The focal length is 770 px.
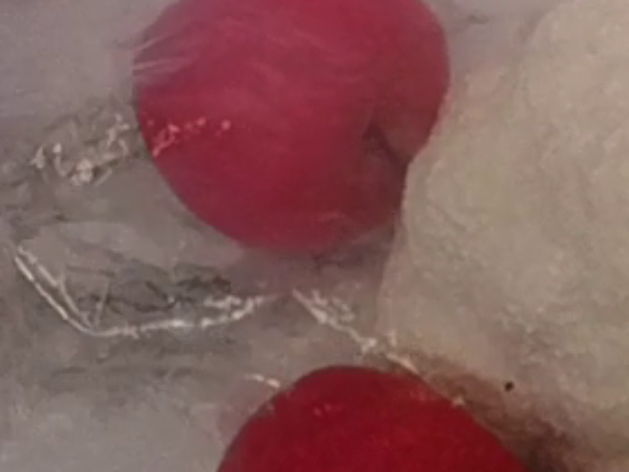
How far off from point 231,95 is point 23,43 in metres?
0.15

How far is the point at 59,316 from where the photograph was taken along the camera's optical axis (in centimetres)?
23.6

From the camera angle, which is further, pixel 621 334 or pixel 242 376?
pixel 242 376

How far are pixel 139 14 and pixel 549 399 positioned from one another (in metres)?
0.20

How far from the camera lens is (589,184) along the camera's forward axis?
0.14 m

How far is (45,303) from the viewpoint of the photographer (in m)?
0.24

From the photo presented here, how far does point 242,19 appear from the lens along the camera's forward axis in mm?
168

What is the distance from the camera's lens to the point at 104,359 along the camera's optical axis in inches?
8.96

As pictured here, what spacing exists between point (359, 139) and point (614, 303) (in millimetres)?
66

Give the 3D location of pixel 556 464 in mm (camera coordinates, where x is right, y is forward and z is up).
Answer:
(52, 155, -48)

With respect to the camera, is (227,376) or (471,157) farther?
(227,376)

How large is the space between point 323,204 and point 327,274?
48 mm

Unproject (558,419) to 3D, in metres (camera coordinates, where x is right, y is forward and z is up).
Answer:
(0.049, 0.145, -0.036)

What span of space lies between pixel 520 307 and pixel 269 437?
2.13 inches

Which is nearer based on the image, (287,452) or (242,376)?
(287,452)

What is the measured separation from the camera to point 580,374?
13.8cm

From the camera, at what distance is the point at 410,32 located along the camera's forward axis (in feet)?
0.57

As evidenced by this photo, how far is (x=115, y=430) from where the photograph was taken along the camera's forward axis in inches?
8.64

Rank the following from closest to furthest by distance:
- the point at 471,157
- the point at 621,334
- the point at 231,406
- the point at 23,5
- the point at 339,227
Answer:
1. the point at 621,334
2. the point at 471,157
3. the point at 339,227
4. the point at 231,406
5. the point at 23,5

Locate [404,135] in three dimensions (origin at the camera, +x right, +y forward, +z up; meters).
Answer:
(0.020, 0.176, 0.023)

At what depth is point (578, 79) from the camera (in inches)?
5.75

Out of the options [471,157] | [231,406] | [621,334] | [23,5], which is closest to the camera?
[621,334]

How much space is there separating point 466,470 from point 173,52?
4.43 inches
